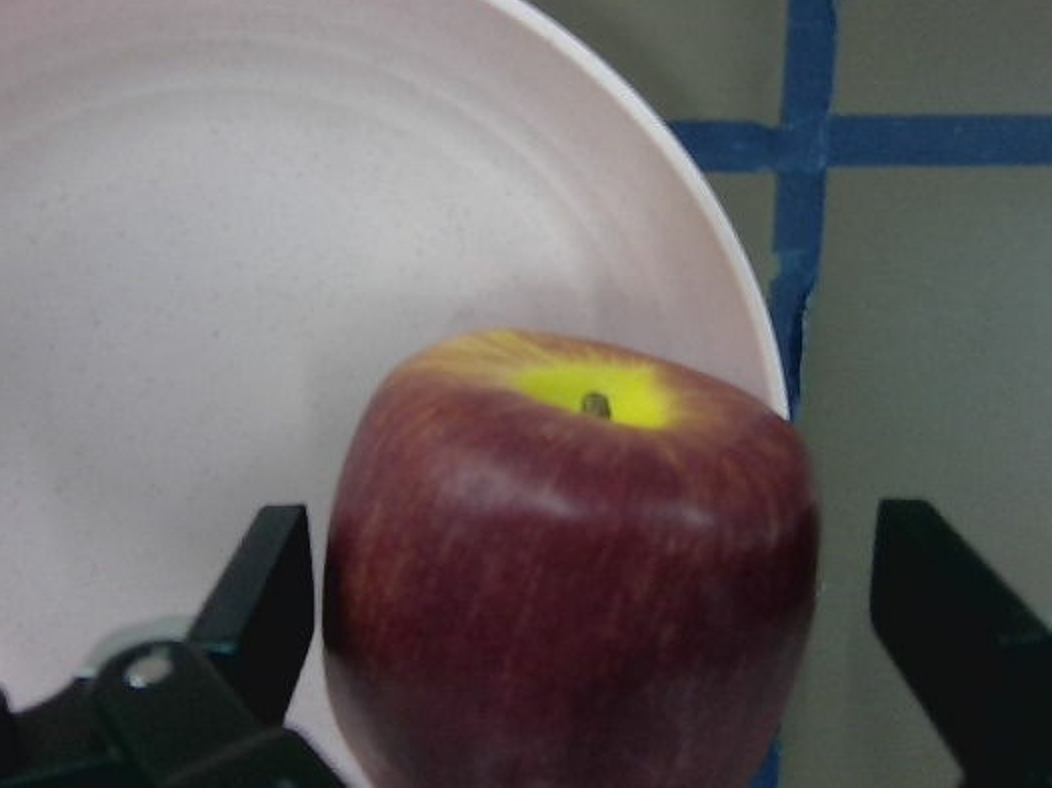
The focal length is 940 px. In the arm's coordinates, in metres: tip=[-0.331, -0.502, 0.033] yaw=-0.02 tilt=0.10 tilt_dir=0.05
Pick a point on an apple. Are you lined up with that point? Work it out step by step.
Apple: at (571, 573)
Going straight down, the gripper lands at: (589, 531)
Offset right in the image ≈ -0.008 m
Offset up in the image ≈ 0.016 m (measured parallel to the ground, though from here the point appears below the landing spot)
Image right, in the arm's axes = (cos(yaw), sin(yaw)) = (cos(-0.02), sin(-0.02)) = (1.000, -0.020)
Image up, in the arm's axes = (-sin(yaw), cos(yaw)) = (0.020, 1.000)
Move = offset right × image right + offset up × image up = -0.008 × (1.000, -0.020) + 0.016 × (0.020, 1.000) = (-0.008, 0.016) m
New position = tip + move = (-0.331, -0.502) + (-0.008, 0.016) = (-0.339, -0.486) m
Length of the move = √((-0.008)² + 0.016²) = 0.018 m
Lined up (within 0.02 m)? 0.018 < 0.02, so yes
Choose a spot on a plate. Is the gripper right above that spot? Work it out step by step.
Plate: at (211, 153)
Going straight down, the gripper lands at: (589, 531)
Offset right in the image ≈ -0.063 m
Offset up in the image ≈ 0.065 m
Image right, in the arm's axes = (cos(yaw), sin(yaw)) = (cos(-0.02), sin(-0.02)) = (1.000, -0.020)
Image up, in the arm's axes = (-sin(yaw), cos(yaw)) = (0.020, 1.000)
Move = offset right × image right + offset up × image up = -0.063 × (1.000, -0.020) + 0.065 × (0.020, 1.000) = (-0.062, 0.066) m
New position = tip + move = (-0.331, -0.502) + (-0.062, 0.066) = (-0.393, -0.436) m
Length of the move = √((-0.062)² + 0.066²) = 0.091 m
Lined up (within 0.02 m)? 0.091 ≥ 0.02, so no
